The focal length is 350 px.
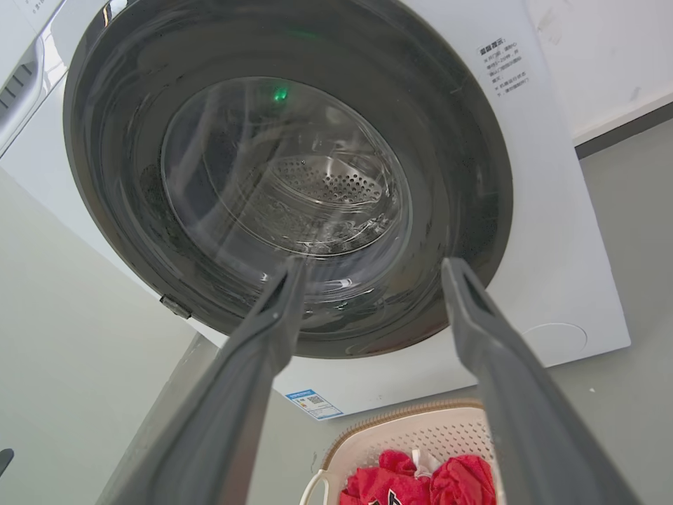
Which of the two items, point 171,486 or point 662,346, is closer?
point 171,486

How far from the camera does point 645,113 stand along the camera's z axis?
0.762 meters

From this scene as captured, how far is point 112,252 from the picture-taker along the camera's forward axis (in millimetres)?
523

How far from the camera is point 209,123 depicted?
0.395 metres

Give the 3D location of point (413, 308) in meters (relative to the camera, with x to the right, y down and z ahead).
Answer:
(0.101, 0.074, 0.443)

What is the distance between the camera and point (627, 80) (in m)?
0.724

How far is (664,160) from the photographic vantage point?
69.7cm

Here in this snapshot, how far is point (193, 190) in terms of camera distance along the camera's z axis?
18.07 inches

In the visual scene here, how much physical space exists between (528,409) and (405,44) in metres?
0.268

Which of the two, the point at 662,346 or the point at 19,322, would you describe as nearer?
the point at 662,346

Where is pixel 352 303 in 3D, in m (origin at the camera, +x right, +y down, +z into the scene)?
(0.023, 0.071, 0.481)

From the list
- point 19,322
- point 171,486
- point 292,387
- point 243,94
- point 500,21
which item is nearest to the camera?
point 171,486

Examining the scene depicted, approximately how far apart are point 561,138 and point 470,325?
1.064 feet

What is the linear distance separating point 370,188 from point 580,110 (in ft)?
2.350

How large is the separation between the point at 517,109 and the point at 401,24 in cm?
14.2

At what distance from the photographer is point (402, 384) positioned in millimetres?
626

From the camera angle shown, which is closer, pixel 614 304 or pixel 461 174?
pixel 461 174

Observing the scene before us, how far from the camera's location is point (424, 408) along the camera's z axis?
0.496m

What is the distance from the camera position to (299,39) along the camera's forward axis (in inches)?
10.97

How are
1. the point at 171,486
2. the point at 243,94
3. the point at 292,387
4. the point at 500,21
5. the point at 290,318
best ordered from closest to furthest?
the point at 171,486, the point at 290,318, the point at 500,21, the point at 243,94, the point at 292,387

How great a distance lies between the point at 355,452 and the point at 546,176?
498 mm

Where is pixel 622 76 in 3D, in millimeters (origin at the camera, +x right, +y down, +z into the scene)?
(670, -415, 723)

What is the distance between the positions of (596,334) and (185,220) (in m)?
0.611
